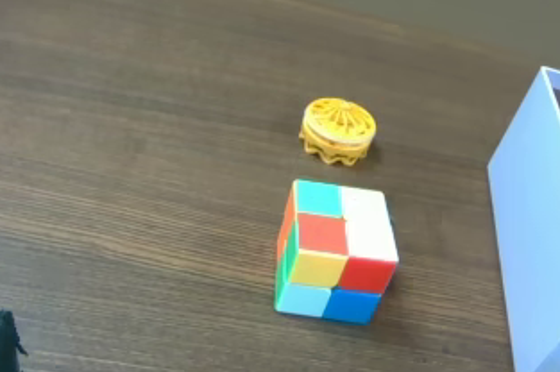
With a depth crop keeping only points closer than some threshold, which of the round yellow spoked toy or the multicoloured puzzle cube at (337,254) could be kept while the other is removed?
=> the multicoloured puzzle cube
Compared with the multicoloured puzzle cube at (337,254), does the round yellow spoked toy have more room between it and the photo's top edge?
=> no
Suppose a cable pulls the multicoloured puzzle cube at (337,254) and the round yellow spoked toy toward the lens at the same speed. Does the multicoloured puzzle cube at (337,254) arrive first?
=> yes
